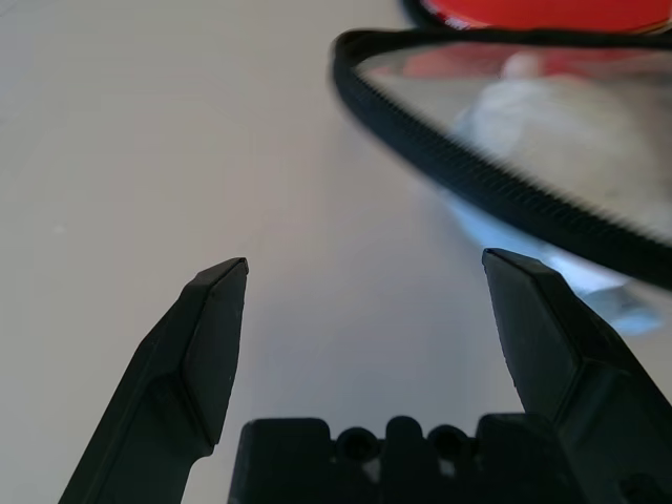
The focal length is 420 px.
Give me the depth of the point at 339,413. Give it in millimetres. 170 millimetres
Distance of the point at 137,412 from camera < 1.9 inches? no
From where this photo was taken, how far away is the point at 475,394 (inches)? 6.6 inches
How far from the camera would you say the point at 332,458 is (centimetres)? 6.1 centimetres
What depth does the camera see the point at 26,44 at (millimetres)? 303 millimetres
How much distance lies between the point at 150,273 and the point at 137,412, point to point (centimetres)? 15.2 centimetres
